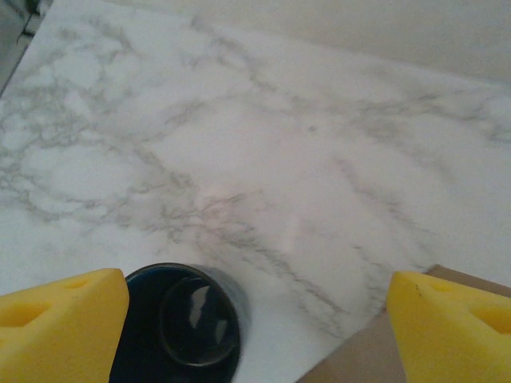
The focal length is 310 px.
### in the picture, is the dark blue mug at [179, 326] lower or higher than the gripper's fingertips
The dark blue mug at [179, 326] is lower in the picture.

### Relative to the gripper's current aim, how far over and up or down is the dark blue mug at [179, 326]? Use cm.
I'd say 6.5 centimeters left and 15.2 centimeters down.

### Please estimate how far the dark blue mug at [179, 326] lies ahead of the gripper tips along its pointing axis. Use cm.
That'd be 9.8 centimeters.

